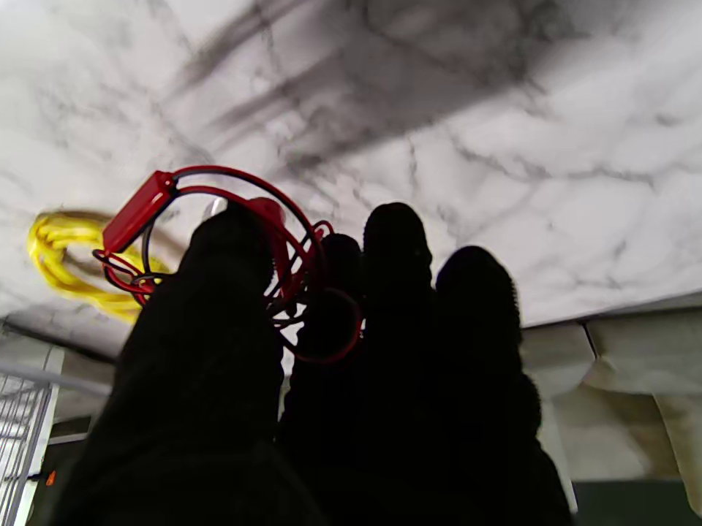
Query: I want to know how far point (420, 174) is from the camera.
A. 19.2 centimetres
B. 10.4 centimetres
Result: A
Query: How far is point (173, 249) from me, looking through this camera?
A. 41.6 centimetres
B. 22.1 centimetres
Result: B
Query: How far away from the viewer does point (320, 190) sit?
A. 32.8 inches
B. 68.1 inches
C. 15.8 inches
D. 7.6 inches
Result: D
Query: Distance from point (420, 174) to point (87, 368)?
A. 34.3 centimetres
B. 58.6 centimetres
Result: A
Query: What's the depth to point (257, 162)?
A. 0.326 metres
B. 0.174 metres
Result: B
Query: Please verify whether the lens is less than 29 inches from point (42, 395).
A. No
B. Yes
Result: B
